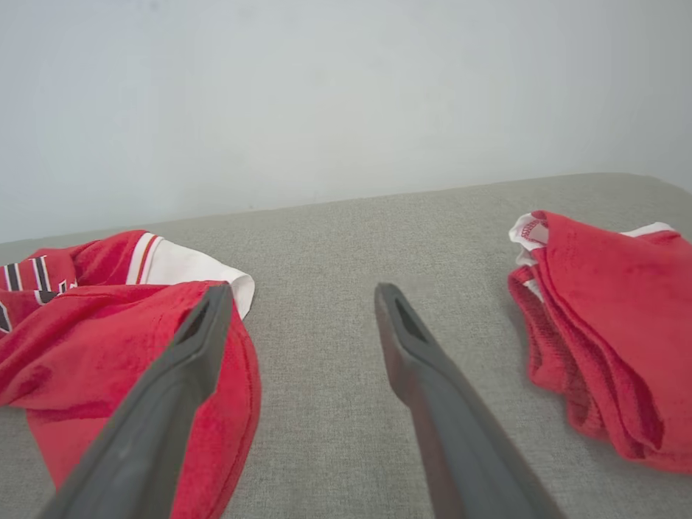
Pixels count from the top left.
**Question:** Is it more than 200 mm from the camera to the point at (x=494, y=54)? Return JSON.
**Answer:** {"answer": true}

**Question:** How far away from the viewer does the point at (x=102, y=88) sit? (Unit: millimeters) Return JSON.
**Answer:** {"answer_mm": 501}

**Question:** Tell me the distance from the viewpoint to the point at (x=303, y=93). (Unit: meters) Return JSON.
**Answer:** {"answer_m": 0.517}

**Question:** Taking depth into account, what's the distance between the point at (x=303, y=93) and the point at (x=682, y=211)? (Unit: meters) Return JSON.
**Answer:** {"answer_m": 0.466}

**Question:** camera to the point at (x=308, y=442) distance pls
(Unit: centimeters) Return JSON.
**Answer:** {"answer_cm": 21.0}

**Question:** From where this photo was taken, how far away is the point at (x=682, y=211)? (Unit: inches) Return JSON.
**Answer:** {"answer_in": 15.3}

